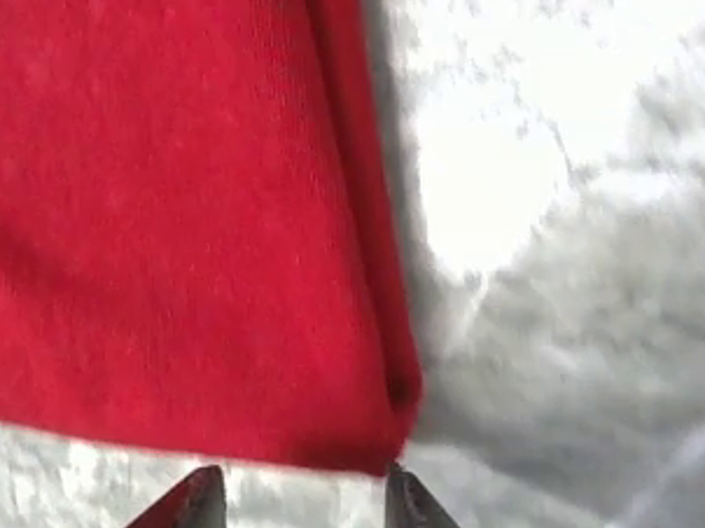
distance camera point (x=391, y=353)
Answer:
It's 154mm away.
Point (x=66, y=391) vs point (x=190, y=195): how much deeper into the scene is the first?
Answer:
Roughly 30mm.
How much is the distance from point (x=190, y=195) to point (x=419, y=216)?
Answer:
roughly 39mm
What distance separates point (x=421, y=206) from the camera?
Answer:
Close to 148mm.
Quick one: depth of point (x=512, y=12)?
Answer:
Point (x=512, y=12) sits about 131mm away.
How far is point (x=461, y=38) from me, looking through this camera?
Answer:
About 136mm from the camera.
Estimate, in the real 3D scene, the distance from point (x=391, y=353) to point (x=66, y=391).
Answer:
Around 74mm.
